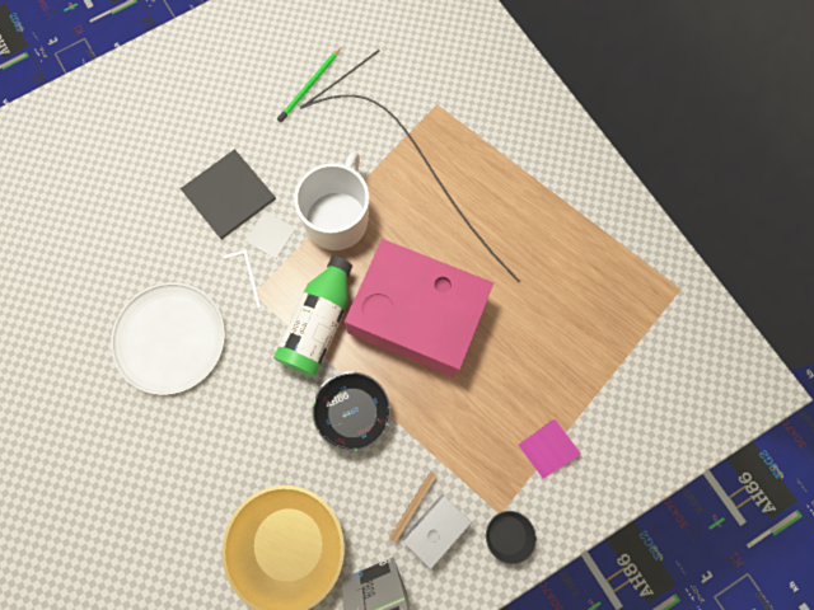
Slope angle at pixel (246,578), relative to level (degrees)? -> around 56 deg
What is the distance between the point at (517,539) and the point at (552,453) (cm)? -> around 10.7 centimetres
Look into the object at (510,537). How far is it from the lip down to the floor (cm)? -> around 1.8 centimetres
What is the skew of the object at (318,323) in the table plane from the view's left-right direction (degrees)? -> around 68 deg
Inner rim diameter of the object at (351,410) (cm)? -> around 8.8 centimetres
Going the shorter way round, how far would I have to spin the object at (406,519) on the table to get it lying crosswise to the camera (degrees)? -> around 57 deg
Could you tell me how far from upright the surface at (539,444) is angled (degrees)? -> around 72 deg
